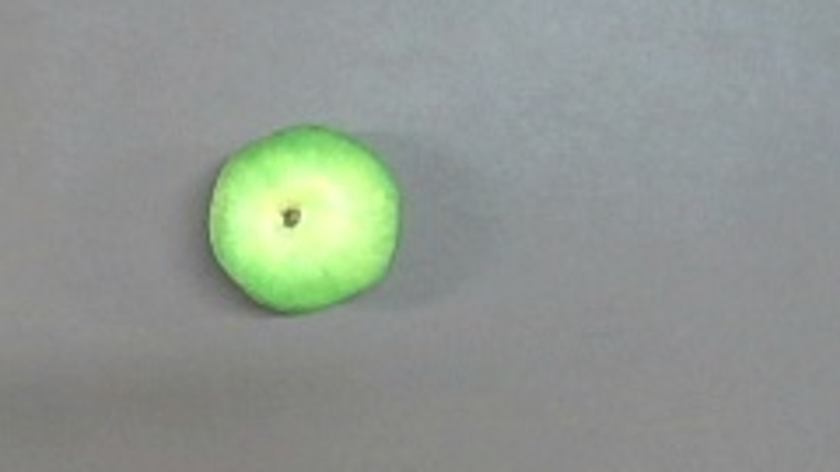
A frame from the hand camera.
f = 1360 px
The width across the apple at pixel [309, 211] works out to 0.07 m.
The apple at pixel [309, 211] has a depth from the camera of 0.54 m.
